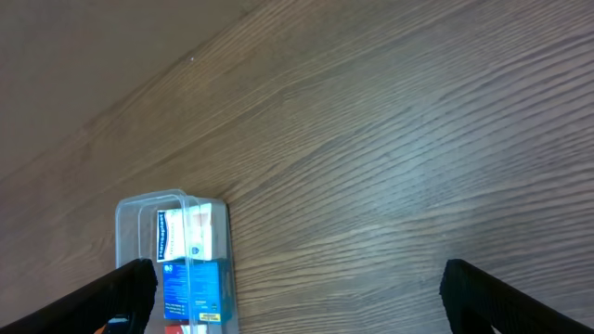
How far is the blue box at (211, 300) in front of your fingers, counting only the direction they point?
=> Something like 22.6 cm.
Tell me how to nudge the arm so it's aiming right at the blue box.
=> 11.6 cm left and 26.8 cm down in the end effector's frame.
